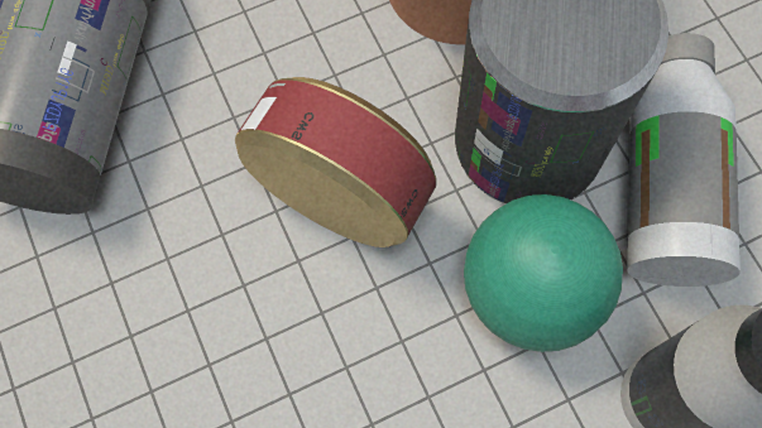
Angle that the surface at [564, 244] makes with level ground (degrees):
9
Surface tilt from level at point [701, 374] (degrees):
71
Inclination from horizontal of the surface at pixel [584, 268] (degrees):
23
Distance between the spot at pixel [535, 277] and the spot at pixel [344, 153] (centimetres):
9
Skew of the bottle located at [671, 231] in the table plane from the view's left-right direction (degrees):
83
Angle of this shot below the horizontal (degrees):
70
